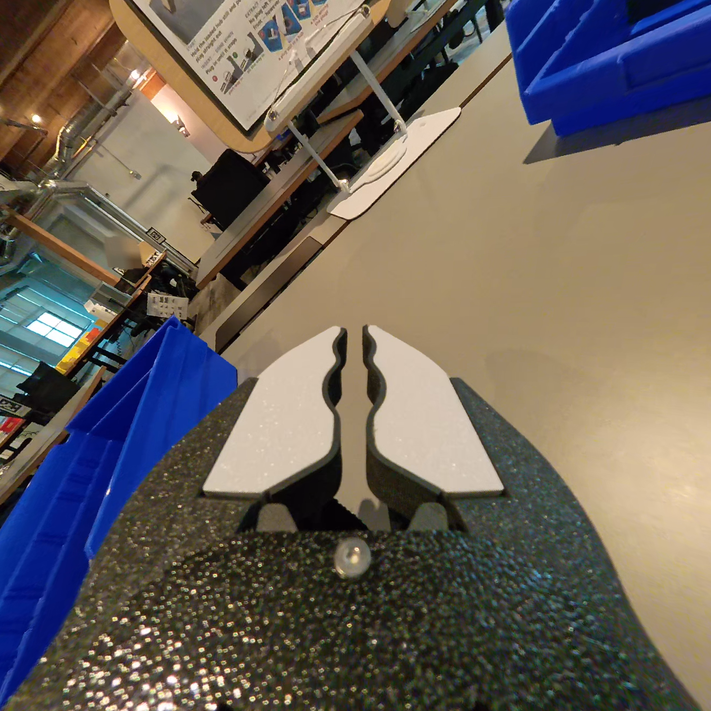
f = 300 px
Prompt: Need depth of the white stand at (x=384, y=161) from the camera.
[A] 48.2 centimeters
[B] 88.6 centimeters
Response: A

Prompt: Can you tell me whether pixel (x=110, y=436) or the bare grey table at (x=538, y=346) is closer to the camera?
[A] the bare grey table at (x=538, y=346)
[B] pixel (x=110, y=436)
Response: A

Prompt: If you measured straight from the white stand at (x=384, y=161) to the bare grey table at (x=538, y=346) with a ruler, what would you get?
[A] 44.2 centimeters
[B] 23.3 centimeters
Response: A

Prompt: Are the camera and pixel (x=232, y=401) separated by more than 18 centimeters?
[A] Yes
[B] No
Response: B

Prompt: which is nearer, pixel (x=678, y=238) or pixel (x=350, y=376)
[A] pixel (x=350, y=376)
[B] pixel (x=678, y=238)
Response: B

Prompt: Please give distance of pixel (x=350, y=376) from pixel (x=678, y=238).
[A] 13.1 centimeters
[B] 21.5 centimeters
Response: B

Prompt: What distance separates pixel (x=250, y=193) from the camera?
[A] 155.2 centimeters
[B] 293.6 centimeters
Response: B

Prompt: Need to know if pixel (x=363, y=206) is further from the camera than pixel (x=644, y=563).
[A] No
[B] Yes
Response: B

